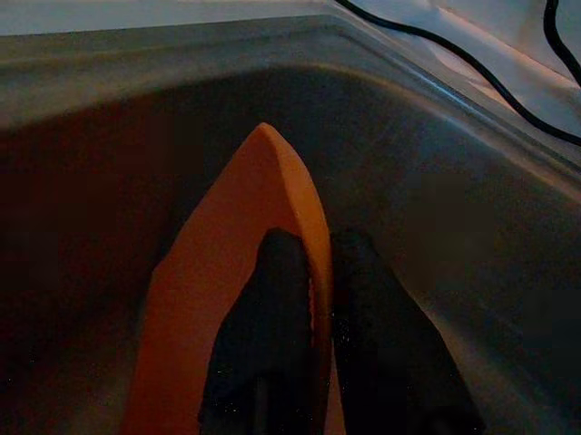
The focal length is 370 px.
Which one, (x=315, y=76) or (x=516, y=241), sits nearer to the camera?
(x=315, y=76)

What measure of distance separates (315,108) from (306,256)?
0.622 ft

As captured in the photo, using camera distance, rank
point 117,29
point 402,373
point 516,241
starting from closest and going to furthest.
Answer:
point 402,373
point 117,29
point 516,241

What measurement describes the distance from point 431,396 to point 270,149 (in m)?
0.085

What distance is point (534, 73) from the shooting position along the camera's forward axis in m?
0.298

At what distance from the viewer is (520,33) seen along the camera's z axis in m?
0.300

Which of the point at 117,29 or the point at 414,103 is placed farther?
the point at 414,103

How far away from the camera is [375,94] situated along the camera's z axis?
0.264m

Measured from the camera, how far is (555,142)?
0.958 feet

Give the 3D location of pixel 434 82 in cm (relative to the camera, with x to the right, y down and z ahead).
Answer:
(11.2, -10.3, 27.9)

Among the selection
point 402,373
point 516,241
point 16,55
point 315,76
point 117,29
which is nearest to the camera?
point 402,373

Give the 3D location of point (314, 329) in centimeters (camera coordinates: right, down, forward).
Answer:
(0.5, 2.4, 7.7)

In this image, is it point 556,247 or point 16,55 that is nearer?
point 16,55

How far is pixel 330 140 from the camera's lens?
27.6 centimetres

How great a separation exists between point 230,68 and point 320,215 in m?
0.127

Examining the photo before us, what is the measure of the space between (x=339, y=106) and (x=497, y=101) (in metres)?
0.146

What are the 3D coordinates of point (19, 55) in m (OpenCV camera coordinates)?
(-0.095, -0.056, 0.126)

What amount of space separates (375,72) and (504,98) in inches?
5.00

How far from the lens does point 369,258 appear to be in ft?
0.253

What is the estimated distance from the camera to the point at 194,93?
16.9 centimetres

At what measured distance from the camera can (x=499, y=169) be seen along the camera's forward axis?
262mm

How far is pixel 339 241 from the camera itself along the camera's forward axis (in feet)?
0.277

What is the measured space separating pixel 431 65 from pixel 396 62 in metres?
0.057
